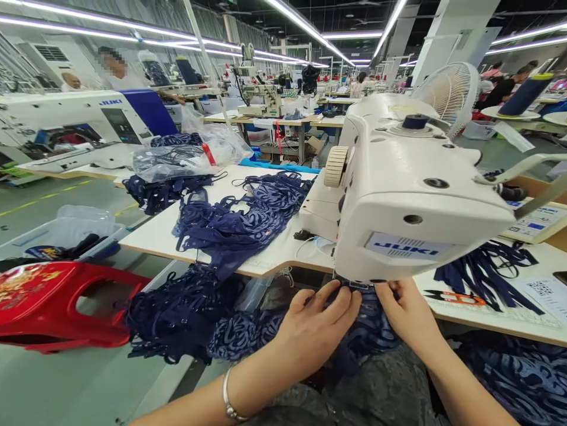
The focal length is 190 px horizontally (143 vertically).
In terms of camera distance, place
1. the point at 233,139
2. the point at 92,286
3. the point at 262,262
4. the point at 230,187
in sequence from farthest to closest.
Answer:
1. the point at 92,286
2. the point at 233,139
3. the point at 230,187
4. the point at 262,262

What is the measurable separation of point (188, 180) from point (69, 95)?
630mm

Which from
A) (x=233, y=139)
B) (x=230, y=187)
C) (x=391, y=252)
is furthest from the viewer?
(x=233, y=139)

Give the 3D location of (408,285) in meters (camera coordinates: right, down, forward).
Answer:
(0.175, 0.132, 0.243)

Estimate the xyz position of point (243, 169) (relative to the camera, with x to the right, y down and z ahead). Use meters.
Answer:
(-0.165, -0.245, 0.821)

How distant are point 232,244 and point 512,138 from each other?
2.753 ft

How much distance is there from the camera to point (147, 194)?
78.6 centimetres

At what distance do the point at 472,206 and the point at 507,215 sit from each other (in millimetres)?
20

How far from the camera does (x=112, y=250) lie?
1.354 metres

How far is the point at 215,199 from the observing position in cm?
68.5

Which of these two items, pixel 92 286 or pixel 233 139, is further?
pixel 92 286

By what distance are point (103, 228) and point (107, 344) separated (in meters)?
0.896

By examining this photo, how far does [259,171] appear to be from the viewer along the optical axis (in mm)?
808

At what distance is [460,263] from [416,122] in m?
0.469

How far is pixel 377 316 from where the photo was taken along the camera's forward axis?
254 millimetres

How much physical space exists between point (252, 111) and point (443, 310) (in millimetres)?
2393

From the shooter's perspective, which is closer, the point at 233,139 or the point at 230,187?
the point at 230,187

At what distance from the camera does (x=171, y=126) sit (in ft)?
3.853

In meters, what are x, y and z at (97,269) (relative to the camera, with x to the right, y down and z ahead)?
(-0.931, 0.378, 1.049)

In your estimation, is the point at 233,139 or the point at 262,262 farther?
the point at 233,139

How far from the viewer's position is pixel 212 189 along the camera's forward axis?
2.451 feet

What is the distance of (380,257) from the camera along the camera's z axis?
139 mm

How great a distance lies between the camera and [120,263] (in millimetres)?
1417
